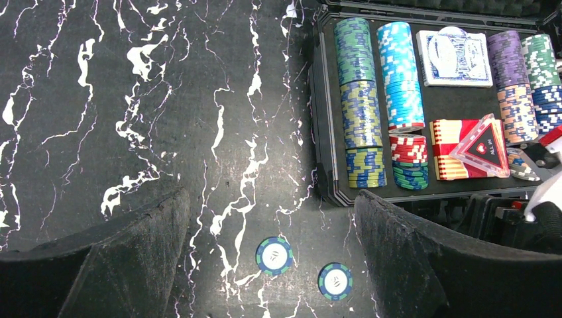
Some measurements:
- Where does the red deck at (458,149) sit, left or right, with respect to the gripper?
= right
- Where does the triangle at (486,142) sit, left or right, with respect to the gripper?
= right
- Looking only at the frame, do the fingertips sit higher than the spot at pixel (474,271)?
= yes
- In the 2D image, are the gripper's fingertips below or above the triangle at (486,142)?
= below
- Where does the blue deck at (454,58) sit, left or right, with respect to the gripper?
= right
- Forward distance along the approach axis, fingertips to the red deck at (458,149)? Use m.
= 0.121
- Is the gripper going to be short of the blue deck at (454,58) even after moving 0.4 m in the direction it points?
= no
